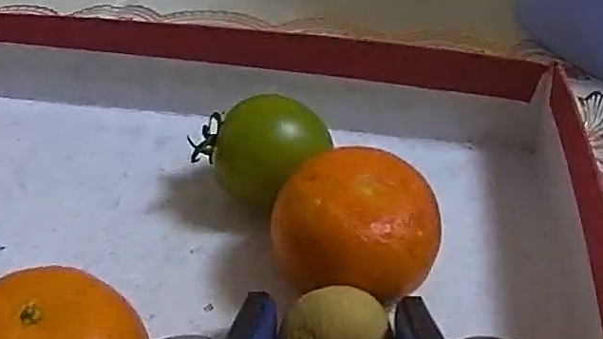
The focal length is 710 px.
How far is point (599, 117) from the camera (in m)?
0.268
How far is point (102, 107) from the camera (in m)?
0.250
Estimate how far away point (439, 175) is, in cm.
22.7
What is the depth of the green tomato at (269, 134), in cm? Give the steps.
Actual size ≈ 3.2 cm
Endpoints: (219, 183), (300, 104)
Size in the image = √((300 − 219)² + (183 − 104)²) = 113 px
Depth = focal length × actual size / size in the image = 710 × 3.2 / 113 = 20.1 cm
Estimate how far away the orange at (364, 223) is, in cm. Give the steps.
Actual size ≈ 4.2 cm
Endpoints: (272, 212), (440, 232)
Size in the image = √((440 − 272)² + (232 − 212)²) = 169 px
Depth = focal length × actual size / size in the image = 710 × 4.2 / 169 = 17.6 cm
